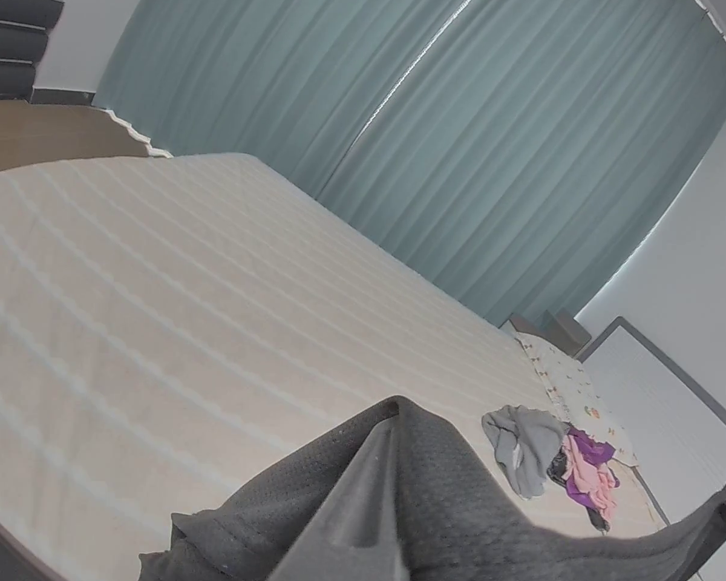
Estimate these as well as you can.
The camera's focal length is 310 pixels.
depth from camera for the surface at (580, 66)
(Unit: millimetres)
1128 mm.
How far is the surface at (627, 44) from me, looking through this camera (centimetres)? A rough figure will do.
101 cm.
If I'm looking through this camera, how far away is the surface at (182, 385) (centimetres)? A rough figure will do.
36 cm.
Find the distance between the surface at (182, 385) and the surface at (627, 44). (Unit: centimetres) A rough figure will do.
227 cm.
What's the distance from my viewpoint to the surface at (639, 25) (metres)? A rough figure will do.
0.93 m.
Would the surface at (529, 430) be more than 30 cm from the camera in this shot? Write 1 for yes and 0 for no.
1
